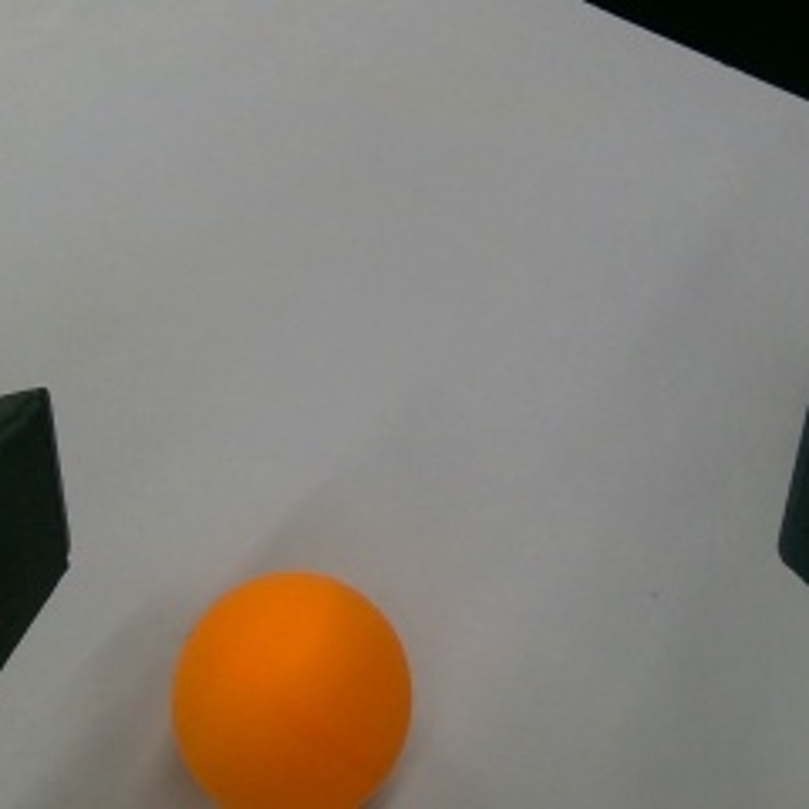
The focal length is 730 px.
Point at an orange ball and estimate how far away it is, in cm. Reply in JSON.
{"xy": [291, 699], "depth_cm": 10.9}
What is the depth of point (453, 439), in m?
0.186
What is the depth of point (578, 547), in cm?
17.3
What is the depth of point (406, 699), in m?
0.120
